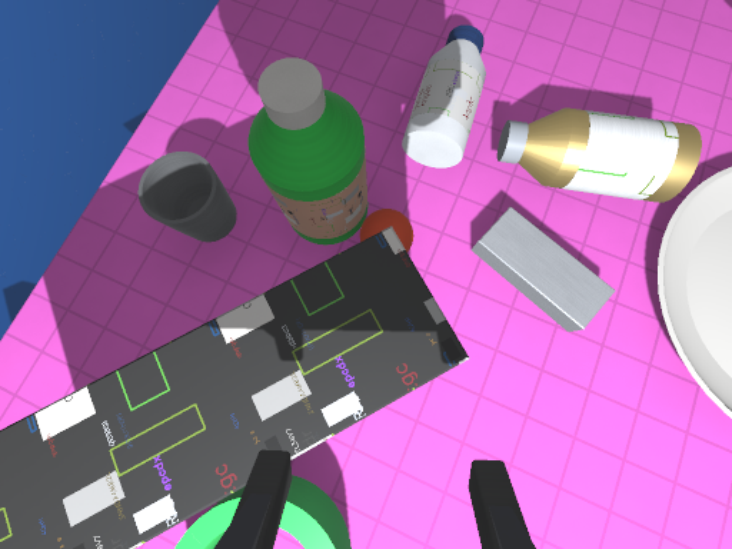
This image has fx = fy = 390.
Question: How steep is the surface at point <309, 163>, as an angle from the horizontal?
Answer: 54 deg.

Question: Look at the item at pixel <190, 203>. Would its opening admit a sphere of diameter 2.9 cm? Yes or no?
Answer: Yes.

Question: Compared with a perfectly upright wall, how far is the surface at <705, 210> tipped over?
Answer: 70 deg.

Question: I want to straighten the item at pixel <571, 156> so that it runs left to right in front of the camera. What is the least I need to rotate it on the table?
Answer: 10 deg.

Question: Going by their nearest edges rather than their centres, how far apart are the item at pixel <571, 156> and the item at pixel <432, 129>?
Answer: 2.4 cm.

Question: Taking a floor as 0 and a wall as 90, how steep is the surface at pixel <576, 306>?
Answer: 0 deg.

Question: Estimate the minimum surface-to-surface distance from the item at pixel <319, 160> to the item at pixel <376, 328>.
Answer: 6.1 cm.

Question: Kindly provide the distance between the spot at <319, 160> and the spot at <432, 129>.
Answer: 11.1 cm.

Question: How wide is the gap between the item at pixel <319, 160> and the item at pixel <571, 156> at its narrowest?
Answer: 10.3 cm.

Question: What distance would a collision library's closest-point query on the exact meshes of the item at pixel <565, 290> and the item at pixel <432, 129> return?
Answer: 5.2 cm.

